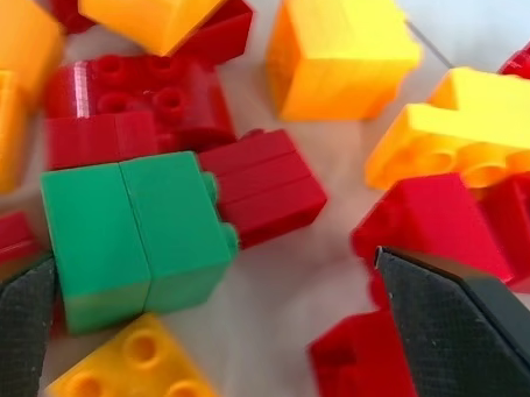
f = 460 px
gripper opening for the green block at pixel (103, 264): 0.7 inches.
the green block at pixel (103, 264) estimated length: 1.4 inches.
the green block at pixel (103, 264) observed depth: 3.7 inches.
